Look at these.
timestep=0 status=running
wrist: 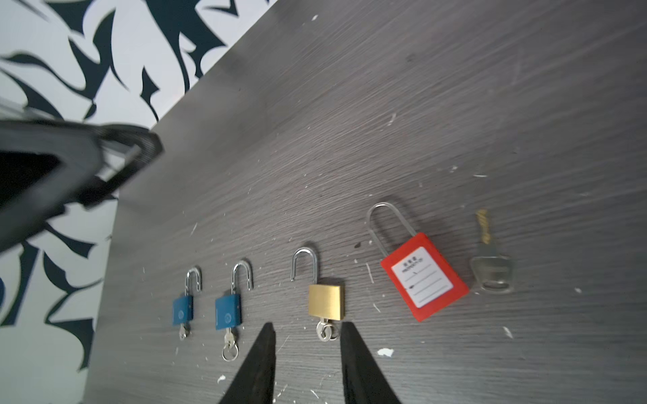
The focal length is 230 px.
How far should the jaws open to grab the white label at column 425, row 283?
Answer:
About 2.7 centimeters
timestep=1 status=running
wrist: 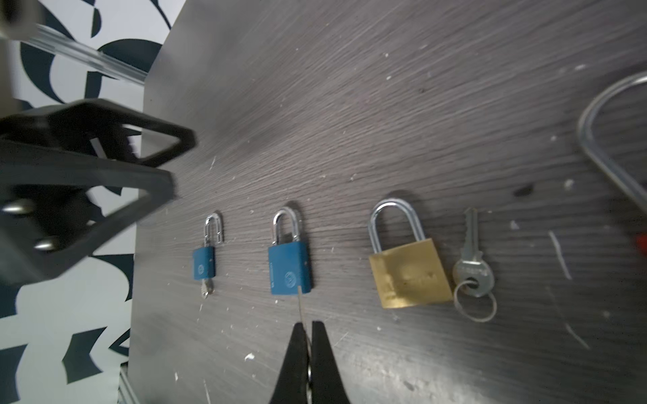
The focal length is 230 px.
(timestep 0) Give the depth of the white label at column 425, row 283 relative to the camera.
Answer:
About 15.6 centimeters
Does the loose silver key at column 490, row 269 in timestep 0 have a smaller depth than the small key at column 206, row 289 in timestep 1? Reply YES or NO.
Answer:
YES
